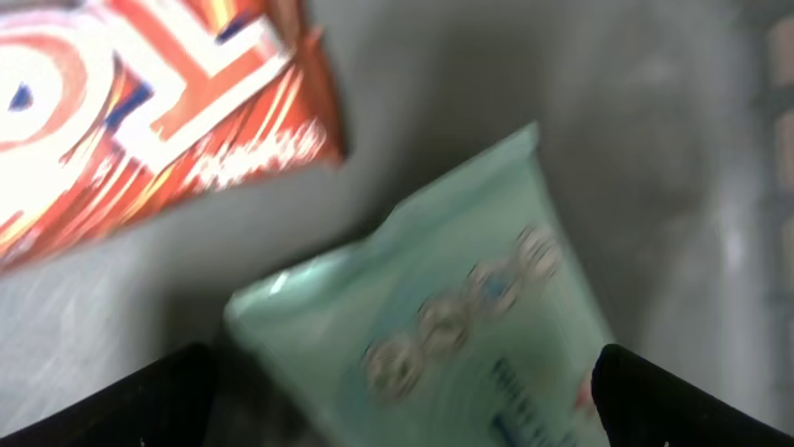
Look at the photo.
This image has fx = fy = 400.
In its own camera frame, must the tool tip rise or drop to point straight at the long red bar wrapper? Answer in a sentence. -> For pointing at the long red bar wrapper, the required shift in the wrist image is up.
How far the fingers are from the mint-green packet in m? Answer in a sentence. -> From the fingertips, the distance to the mint-green packet comes to 0.011m.
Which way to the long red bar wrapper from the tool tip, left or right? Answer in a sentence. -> The side of the gripper that the long red bar wrapper is on is the left.
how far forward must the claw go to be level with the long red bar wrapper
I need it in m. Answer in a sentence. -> The gripper's remaining advance to be level with the long red bar wrapper is 0.005m.
